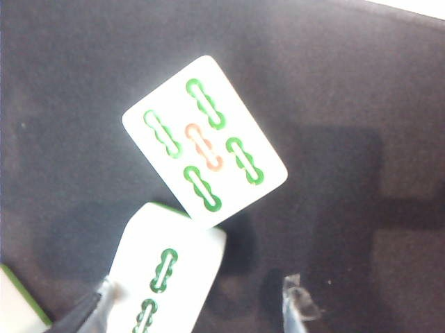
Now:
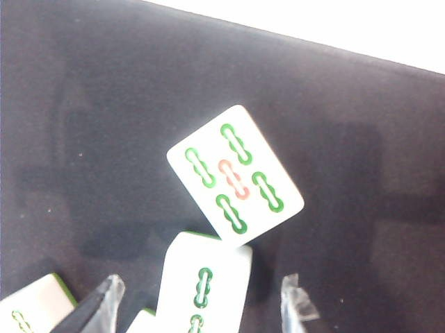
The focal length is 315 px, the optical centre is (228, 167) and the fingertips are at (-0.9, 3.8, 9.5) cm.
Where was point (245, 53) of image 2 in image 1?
out of view
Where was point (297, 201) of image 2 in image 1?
[280, 171]
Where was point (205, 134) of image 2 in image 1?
[167, 92]
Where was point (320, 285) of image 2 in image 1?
[305, 266]
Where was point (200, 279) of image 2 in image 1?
[162, 261]
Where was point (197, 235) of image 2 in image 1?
[162, 208]
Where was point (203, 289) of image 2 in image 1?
[164, 271]
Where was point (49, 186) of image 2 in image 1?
out of view
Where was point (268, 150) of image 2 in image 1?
[244, 110]
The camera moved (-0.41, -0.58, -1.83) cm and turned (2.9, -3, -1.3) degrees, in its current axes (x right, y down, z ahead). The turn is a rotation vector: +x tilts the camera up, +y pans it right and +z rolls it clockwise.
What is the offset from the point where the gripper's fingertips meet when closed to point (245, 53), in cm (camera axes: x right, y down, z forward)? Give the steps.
Same point in image 1: out of view, so can't triangulate
Estimated depth ≈ 12.7 cm
Right of the camera = (x − centre x) × depth ÷ focal length = (245 − 228) × 12.7 ÷ 315 = 0.7 cm
Down from the camera = (y − centre y) × depth ÷ focal length = (53 − 167) × 12.7 ÷ 315 = -4.6 cm
From the fingertips = (right, down, depth) − fingertips = (0.7, -4.6, 12.7) − (-0.9, 3.8, 9.5) = (1.6, -8.4, 3.2) cm
Between the fingers? no
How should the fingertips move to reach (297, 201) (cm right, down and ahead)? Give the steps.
Same point in image 1: (280, 171)
Lens distortion: small
Corrected for the turn = (280, 171) rotated by (-2.9, 3, 1.3) degrees = (297, 188)
Parallax in y = 188 − 201 = -13 px
Pixels from centre = 188 − 167 = 21 px
Depth = (focal length × move down − pixels from centre × move ahead) ÷ parallax = (315 × (-0.58) − 21 × (-1.83)) ÷ (-13) = (-182.7 − (-38.43)) ÷ (-13) = -144.27 ÷ (-13) = 11.1 cm
Right of the camera = (x − centre x) × depth ÷ focal length = (297 − 228) × 11.1 ÷ 315 = 2.4 cm
Down from the camera = (y − centre y) × depth ÷ focal length = (201 − 167) × 11.1 ÷ 315 = 1.2 cm
From the fingertips = (right, down, depth) − fingertips = (2.4, 1.2, 11.1) − (-0.9, 3.8, 9.5) = (3.3, -2.6, 1.6) cm
Between the fingers? no
